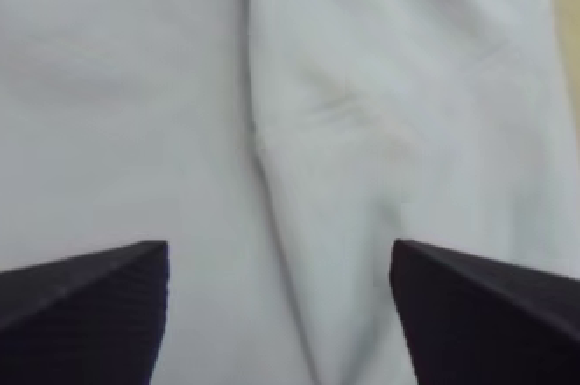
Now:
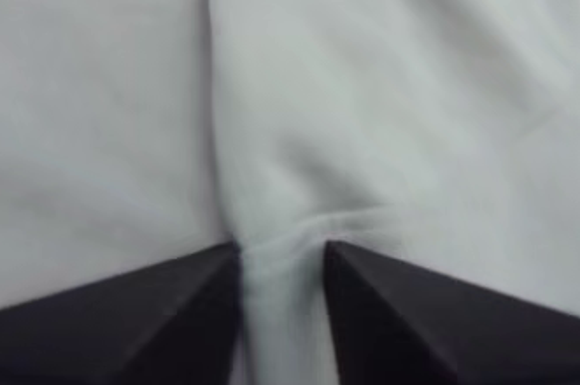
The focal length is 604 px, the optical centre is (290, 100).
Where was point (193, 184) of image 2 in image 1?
[233, 90]
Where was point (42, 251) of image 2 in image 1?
[136, 130]
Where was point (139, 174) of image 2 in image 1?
[198, 83]
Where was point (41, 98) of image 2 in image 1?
[134, 35]
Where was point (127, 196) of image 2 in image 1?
[190, 97]
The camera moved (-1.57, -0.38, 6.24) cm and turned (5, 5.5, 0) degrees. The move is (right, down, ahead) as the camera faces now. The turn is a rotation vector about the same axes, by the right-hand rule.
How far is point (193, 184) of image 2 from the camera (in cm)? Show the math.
Same point in image 1: (233, 90)
Lens distortion: small
Corrected for the turn = (233, 90) rotated by (-5, -5.5, 0) degrees = (174, 143)
Disparity in y = 143 - 184 = -41 px
Pixels from centre = 143 - 100 = 43 px
Depth = (focal length * move down - pixels from centre * move ahead) / disparity = (604 * (-0.38) - 43 * 6.24) / (-41) = (-229.52 - 268.32) / (-41) = -497.84 / (-41) = 12.1 cm
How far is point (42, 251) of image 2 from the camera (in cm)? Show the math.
Same point in image 1: (136, 130)
Lens distortion: too large to triangulate
Depth by eye ≈ 9.8 cm
